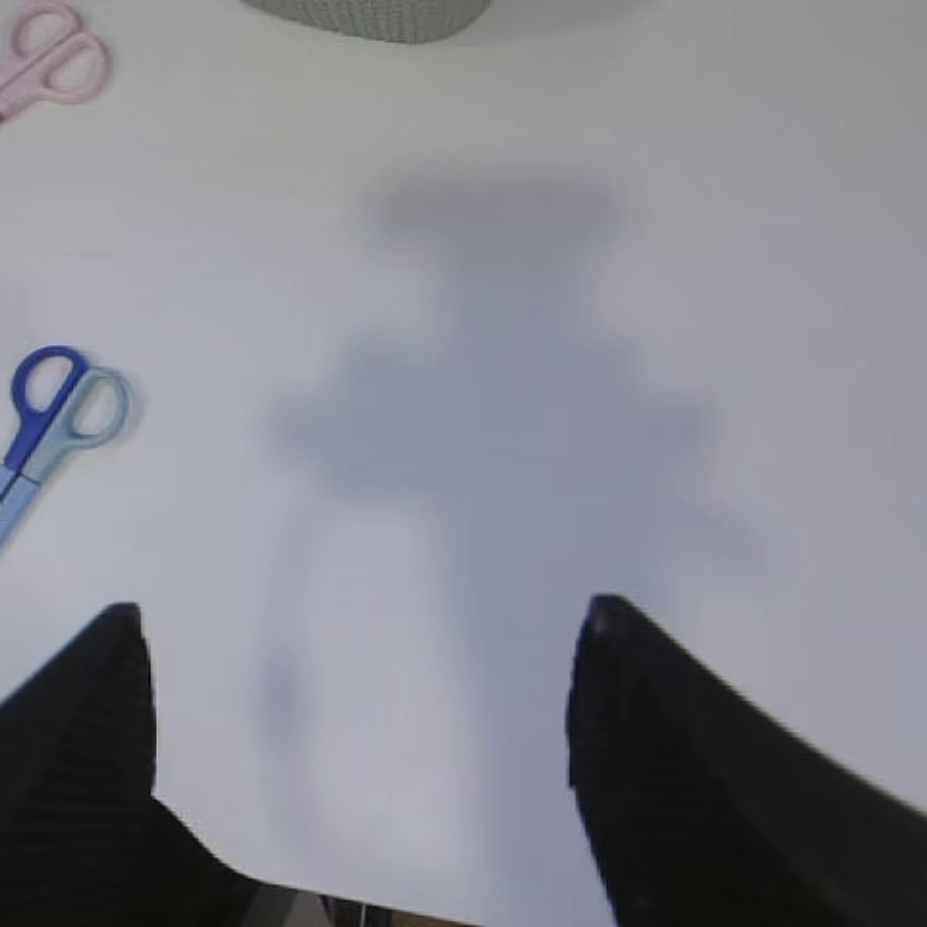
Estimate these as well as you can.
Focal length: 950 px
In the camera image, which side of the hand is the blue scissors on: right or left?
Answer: left
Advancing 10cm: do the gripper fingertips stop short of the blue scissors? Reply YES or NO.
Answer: YES
